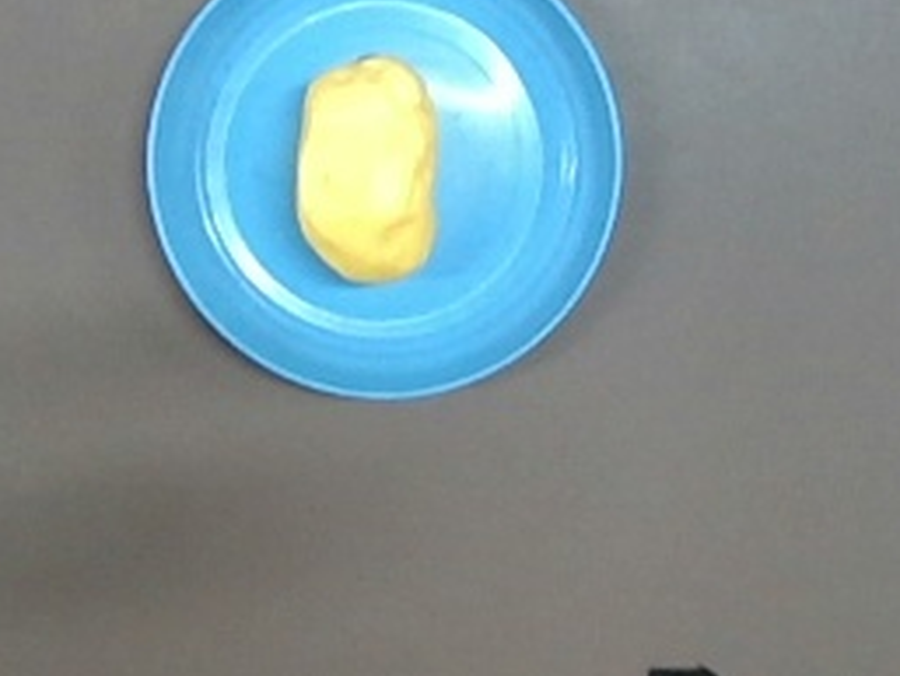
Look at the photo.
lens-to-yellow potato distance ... 54 cm
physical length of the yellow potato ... 9 cm
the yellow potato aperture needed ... 5 cm
